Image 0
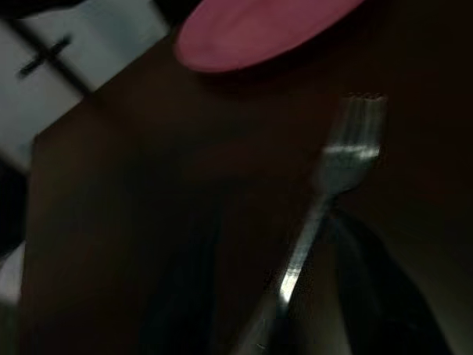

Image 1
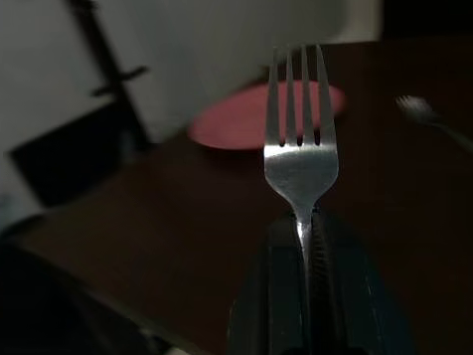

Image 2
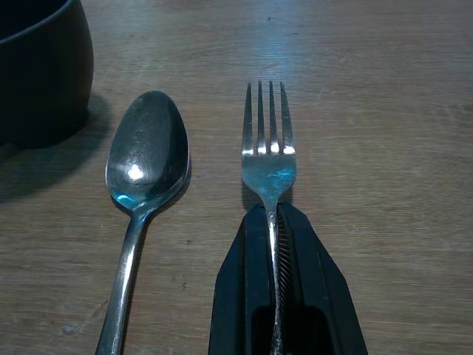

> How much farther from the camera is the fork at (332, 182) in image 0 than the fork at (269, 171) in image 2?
3.5 centimeters
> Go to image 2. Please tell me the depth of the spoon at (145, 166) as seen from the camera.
12.7 centimeters
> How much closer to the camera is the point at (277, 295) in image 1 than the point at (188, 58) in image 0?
21.8 centimeters
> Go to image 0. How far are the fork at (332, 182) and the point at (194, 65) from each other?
18.4 centimeters
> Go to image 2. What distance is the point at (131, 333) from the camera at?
10.0 centimeters
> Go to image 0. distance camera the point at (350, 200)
14.3 centimeters
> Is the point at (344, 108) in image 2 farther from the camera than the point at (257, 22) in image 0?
no
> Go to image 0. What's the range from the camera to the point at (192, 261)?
7.3 centimeters
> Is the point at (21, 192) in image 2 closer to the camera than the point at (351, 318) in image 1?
no
